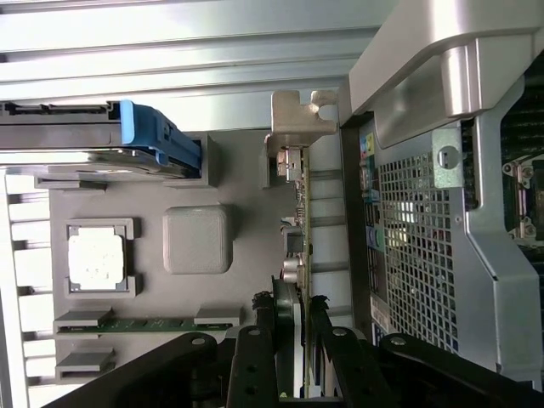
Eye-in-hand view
Operator: Where along the depth axis is pixel (467, 246), counting from the camera? I need it in cm. Return JSON.
Robot: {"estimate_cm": 13.5}
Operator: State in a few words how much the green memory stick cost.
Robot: Can't tell from the photo
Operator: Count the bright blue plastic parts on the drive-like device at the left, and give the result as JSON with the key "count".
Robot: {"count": 1}
Operator: I want to know how far the gray fixture tray at (247, 182) is from the camera. I need it in cm. Return JSON.
Robot: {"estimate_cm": 28.3}
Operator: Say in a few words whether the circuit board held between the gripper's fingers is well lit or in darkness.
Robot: Well lit
